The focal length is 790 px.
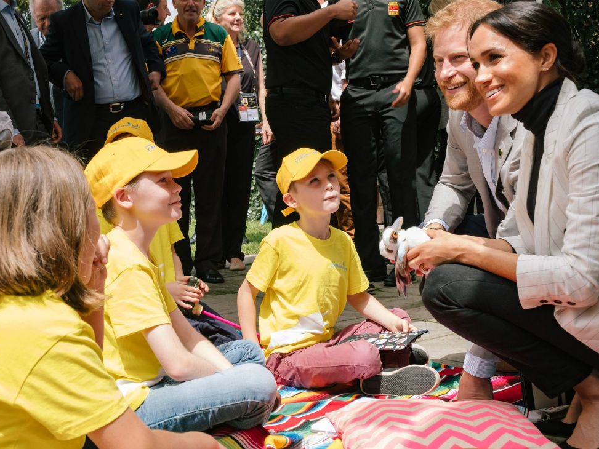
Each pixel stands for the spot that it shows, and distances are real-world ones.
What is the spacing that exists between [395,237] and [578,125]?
2.51ft

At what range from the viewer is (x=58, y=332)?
152cm

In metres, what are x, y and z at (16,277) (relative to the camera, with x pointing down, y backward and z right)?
(0.10, -1.56, -0.56)

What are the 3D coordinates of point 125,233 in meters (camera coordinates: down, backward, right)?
(0.03, -2.68, -0.59)

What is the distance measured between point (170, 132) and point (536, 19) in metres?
3.62

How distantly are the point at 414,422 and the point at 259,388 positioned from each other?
0.48 metres

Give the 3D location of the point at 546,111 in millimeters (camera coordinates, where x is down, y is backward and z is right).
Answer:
(-343, -2388, 745)

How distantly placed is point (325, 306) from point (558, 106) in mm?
1383

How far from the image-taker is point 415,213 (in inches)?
212

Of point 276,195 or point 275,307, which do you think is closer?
point 275,307

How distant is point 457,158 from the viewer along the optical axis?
3.31 m

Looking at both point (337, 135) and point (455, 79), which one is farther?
point (337, 135)

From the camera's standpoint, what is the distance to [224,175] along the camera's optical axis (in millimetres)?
5979

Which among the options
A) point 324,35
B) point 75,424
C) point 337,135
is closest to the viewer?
point 75,424

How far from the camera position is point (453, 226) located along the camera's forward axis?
325 centimetres

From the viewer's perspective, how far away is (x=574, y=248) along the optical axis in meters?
2.21

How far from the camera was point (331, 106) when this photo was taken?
6.50 meters

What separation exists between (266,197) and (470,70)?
453 centimetres

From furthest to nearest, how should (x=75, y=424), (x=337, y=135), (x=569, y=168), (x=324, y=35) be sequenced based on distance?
(x=337, y=135) → (x=324, y=35) → (x=569, y=168) → (x=75, y=424)

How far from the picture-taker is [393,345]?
320 cm

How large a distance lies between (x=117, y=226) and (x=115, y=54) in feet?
8.86

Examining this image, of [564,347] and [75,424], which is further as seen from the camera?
[564,347]

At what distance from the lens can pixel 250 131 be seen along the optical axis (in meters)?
6.30
